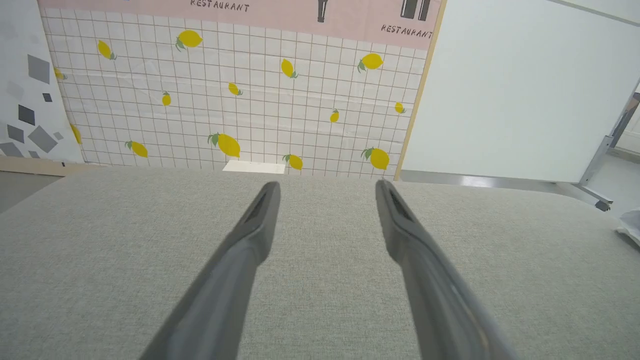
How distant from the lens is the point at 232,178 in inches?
16.62

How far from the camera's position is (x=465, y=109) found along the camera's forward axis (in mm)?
1078

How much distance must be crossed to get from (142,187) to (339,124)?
679 millimetres

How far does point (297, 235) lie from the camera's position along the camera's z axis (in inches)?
11.78

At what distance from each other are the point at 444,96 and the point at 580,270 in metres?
0.896

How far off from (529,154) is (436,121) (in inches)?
22.34

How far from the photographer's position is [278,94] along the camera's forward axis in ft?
2.810

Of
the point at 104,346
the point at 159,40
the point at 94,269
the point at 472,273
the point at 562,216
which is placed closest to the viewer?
the point at 104,346

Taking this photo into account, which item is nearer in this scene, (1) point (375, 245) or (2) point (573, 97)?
(1) point (375, 245)

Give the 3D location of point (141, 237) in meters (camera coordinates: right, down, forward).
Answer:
(-0.205, 0.076, 0.273)

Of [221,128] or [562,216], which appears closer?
[562,216]

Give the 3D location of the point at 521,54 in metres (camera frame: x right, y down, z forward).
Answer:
(0.840, -0.488, 0.982)

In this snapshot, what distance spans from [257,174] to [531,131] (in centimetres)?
135.3

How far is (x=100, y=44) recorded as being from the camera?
29.48 inches

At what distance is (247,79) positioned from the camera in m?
0.828

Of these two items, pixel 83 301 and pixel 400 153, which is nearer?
pixel 83 301

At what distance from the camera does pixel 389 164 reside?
100.9 centimetres

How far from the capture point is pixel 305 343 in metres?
0.194

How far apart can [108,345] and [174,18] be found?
2.848 ft

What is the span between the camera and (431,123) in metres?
1.099

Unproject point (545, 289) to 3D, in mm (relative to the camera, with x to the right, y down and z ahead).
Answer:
(254, 134, 263)

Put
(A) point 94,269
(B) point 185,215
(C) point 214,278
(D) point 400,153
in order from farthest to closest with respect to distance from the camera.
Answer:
(D) point 400,153
(B) point 185,215
(A) point 94,269
(C) point 214,278

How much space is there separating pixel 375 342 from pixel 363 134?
0.805 meters
